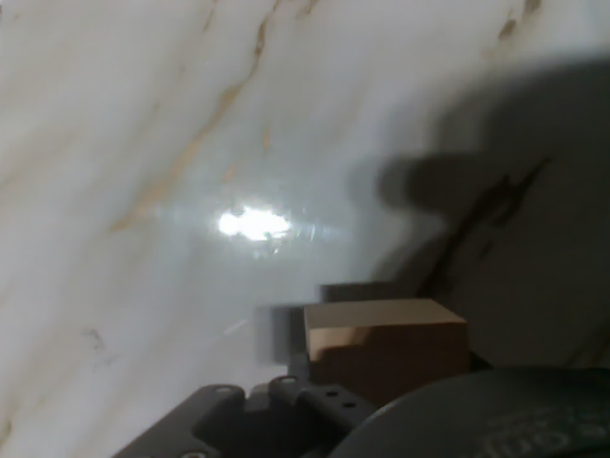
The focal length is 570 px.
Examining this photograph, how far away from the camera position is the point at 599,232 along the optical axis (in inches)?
10.99

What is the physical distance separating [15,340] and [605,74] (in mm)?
315

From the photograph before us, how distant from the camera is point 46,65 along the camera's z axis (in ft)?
0.927

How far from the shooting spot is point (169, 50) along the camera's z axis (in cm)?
28.1

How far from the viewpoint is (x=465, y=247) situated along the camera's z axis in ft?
0.920

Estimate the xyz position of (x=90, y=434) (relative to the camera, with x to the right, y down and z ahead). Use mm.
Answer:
(-107, 103, 284)

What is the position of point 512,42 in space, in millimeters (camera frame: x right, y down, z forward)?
(99, -89, 280)

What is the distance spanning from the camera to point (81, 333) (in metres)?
0.284

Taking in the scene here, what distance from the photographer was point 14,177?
0.284 meters

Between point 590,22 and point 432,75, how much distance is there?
0.253ft

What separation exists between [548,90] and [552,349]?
12.3cm

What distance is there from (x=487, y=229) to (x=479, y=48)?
8.6 centimetres

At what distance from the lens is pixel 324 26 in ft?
0.921

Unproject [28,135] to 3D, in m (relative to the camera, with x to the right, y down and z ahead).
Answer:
(-0.138, -0.047, 0.283)

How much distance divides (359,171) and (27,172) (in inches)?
6.51

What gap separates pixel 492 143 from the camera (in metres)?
0.280

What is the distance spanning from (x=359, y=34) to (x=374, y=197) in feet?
0.259

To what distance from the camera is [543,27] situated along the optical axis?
0.917 ft
